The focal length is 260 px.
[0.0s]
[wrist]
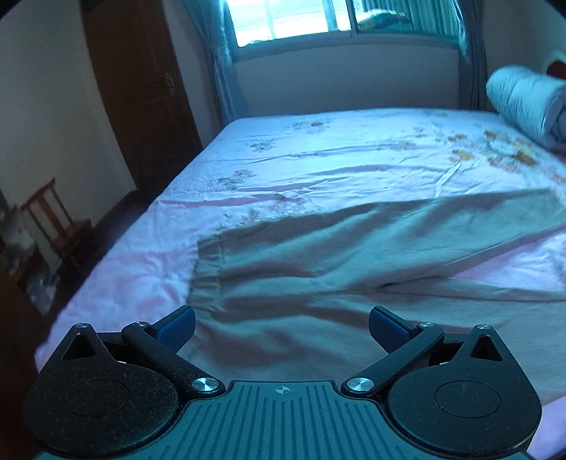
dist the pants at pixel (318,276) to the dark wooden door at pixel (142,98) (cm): 217
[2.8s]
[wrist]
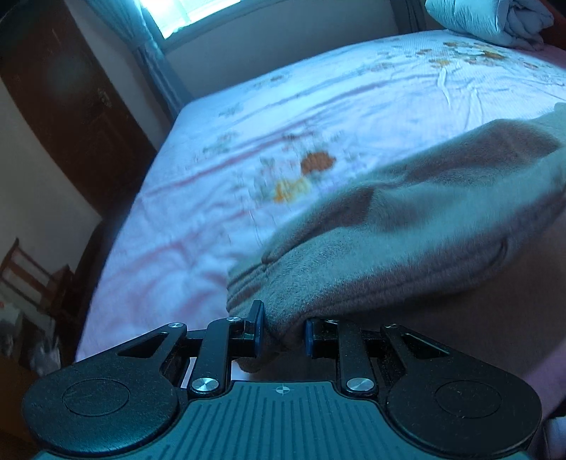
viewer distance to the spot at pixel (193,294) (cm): 31
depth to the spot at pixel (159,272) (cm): 36
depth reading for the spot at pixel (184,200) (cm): 47
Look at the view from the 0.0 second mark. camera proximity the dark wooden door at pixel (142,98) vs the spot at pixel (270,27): spot at pixel (270,27)
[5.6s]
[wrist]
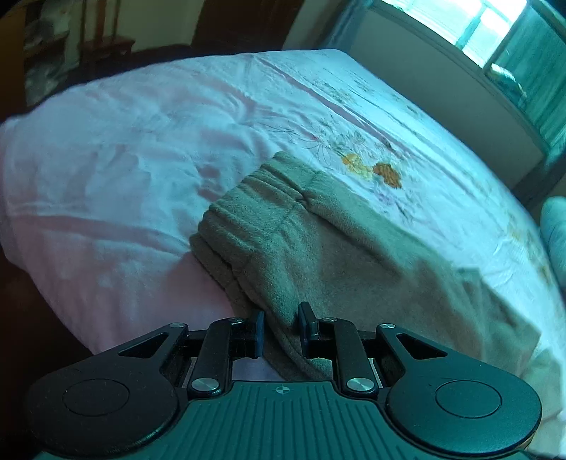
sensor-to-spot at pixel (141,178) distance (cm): 20
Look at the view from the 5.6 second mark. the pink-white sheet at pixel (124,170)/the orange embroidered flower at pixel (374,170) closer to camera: pink-white sheet
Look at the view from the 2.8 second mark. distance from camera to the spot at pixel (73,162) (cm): 158
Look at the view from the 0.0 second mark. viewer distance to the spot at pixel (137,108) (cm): 176
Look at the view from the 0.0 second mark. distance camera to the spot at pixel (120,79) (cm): 158
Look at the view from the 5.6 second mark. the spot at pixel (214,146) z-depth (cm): 27
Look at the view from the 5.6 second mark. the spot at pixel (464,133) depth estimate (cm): 134
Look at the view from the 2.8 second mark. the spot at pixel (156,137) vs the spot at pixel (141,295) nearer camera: spot at pixel (141,295)
